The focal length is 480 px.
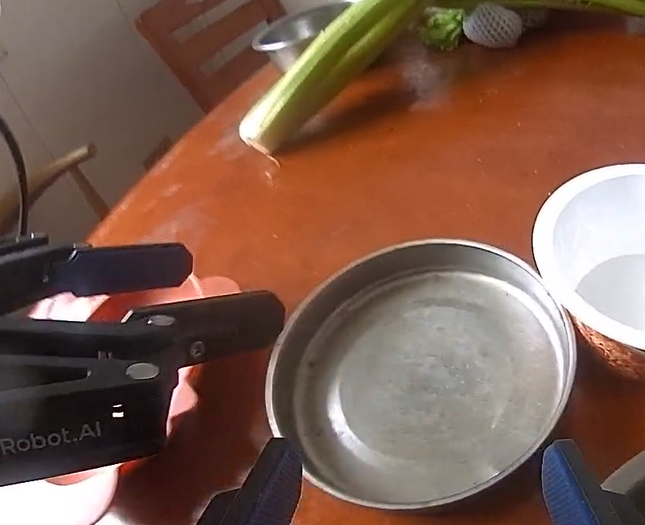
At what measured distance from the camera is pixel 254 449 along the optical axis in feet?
0.73

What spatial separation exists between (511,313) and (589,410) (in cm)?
6.1

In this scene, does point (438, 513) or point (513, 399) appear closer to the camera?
point (438, 513)

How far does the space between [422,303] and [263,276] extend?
4.48 inches

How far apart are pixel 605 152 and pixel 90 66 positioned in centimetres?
120.8

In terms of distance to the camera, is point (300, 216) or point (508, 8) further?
point (508, 8)

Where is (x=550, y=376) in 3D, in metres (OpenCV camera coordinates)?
(0.096, 0.048, 0.184)

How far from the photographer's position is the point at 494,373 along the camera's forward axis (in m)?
0.20

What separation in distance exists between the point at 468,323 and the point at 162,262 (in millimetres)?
144

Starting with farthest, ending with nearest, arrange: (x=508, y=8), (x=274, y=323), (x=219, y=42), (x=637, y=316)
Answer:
(x=219, y=42)
(x=508, y=8)
(x=637, y=316)
(x=274, y=323)

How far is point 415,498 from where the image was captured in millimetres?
174

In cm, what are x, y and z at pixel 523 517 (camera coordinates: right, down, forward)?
(7.3, 9.7, 15.3)

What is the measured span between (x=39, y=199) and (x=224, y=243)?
2.803 ft

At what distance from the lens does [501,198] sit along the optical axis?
28.5cm

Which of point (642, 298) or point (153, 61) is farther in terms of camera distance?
point (153, 61)

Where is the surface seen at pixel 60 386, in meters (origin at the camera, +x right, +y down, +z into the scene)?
(-0.053, 0.022, 0.083)

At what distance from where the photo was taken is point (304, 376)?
236 millimetres

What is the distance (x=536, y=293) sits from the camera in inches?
8.10

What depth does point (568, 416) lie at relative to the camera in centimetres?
17.5

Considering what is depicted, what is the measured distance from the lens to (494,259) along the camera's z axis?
0.739ft

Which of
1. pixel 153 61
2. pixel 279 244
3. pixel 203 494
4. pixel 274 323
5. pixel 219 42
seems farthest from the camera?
pixel 153 61

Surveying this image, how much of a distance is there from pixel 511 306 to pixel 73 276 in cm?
19.4

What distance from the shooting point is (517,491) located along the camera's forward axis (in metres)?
0.16
